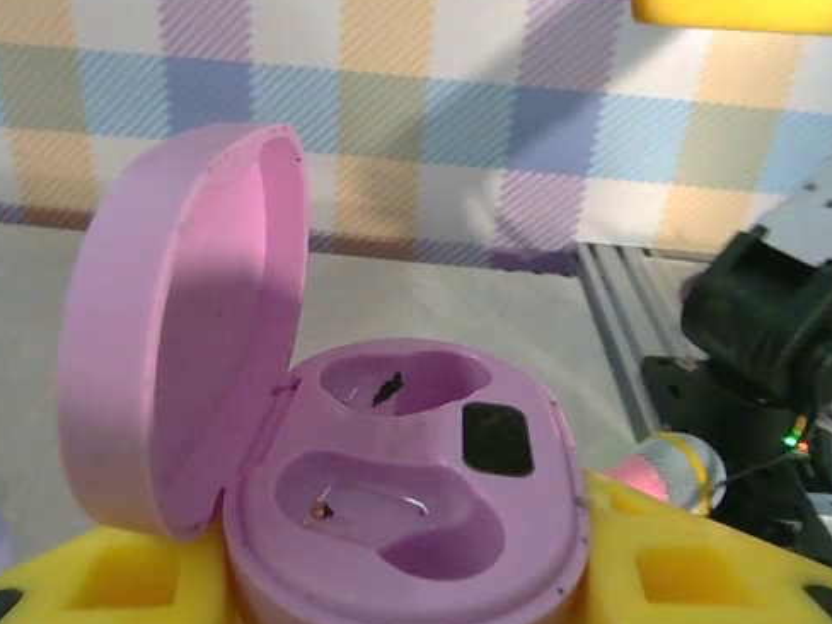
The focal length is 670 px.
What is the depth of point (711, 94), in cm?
65.4
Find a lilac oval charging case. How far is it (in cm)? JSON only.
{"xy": [391, 483], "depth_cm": 7.5}
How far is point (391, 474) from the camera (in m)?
0.07
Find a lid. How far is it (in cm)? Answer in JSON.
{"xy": [183, 304], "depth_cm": 7.4}
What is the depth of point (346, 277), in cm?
62.7
